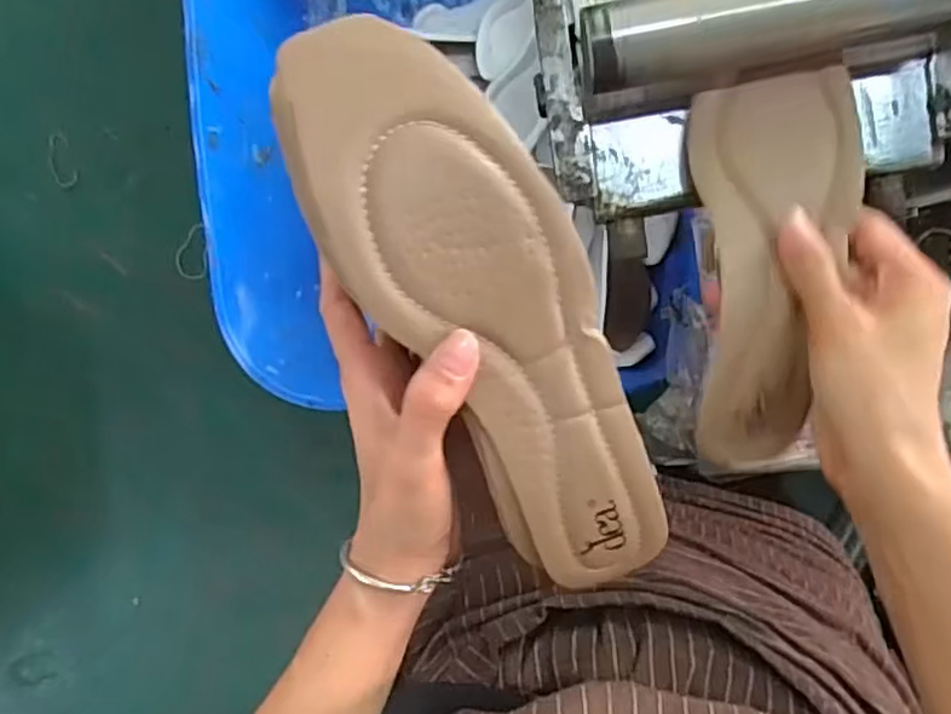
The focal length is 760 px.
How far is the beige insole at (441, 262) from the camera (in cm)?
28.1
